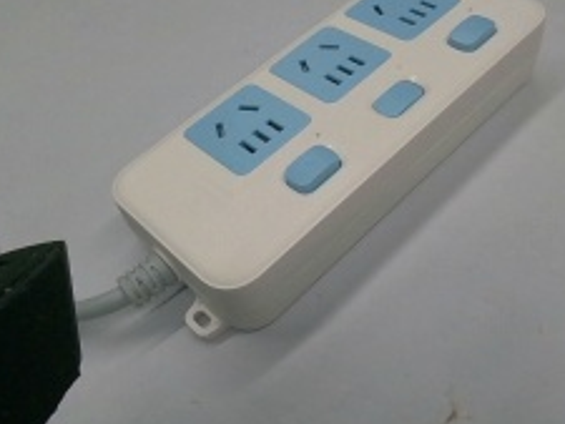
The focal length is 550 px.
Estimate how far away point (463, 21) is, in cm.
20.1
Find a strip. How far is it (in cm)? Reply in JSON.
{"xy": [335, 129], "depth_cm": 18.3}
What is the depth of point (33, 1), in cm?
32.1
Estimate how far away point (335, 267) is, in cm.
18.8
